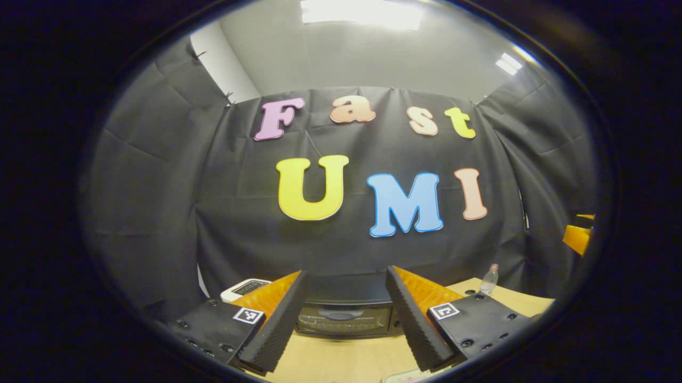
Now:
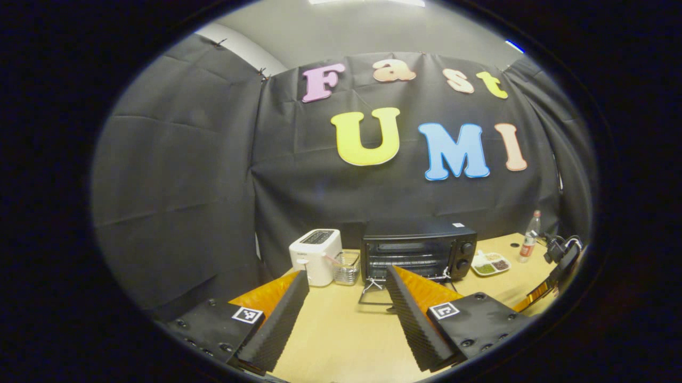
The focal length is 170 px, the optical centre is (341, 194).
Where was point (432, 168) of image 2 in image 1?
[378, 224]
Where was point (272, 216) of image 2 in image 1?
[212, 258]
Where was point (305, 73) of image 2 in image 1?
[264, 106]
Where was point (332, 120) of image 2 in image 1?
[278, 166]
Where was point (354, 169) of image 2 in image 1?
[294, 222]
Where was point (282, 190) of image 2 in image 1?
[222, 233]
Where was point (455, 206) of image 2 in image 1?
[402, 262]
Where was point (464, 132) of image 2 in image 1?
[418, 183]
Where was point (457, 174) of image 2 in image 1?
[406, 230]
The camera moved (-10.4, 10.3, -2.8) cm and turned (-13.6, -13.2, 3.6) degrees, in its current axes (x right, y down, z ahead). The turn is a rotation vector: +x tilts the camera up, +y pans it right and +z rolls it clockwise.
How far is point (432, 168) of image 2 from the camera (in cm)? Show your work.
Match in image 1: (378, 224)
Lens distortion: too large to triangulate
Depth ≈ 73.8 cm
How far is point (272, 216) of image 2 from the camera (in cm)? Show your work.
Match in image 1: (212, 258)
Lens distortion: too large to triangulate
Depth ≈ 91.9 cm
